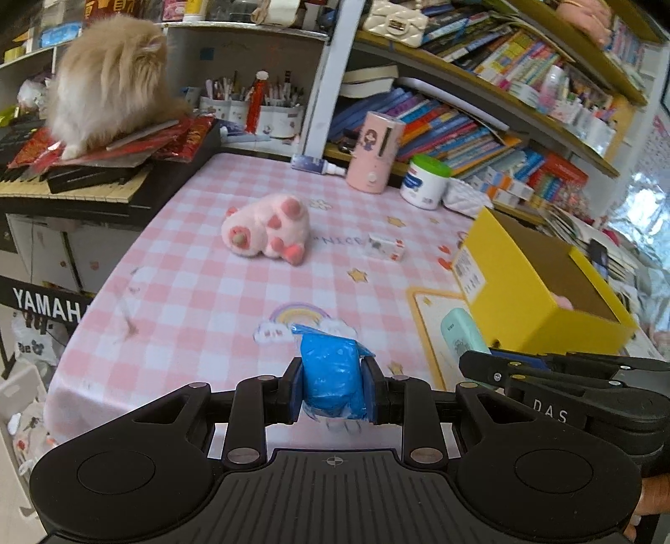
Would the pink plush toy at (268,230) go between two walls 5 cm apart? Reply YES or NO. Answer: NO
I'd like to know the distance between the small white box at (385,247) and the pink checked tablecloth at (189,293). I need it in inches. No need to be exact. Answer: ~11 in
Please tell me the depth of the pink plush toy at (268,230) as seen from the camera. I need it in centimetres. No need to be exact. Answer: ~36 cm
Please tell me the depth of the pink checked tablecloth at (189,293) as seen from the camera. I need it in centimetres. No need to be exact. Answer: ~31 cm
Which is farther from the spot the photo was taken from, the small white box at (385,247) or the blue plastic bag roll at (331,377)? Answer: The small white box
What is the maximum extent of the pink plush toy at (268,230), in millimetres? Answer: ~103 mm
